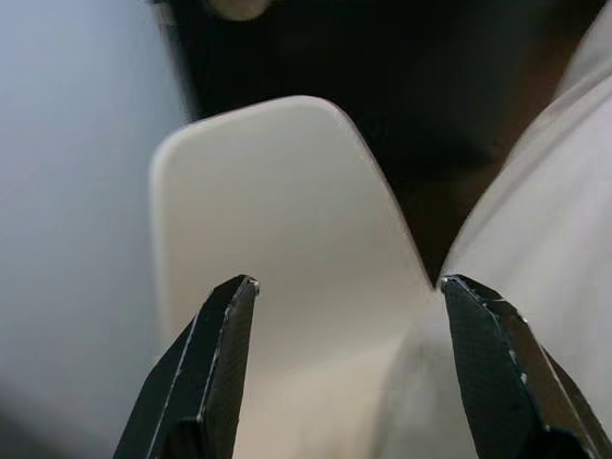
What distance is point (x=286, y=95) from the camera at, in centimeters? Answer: 50
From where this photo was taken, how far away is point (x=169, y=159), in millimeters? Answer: 462
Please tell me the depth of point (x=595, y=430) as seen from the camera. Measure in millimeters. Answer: 66
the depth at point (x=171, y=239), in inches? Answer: 19
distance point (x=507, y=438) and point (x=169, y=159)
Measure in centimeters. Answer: 44
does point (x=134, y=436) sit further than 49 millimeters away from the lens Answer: yep
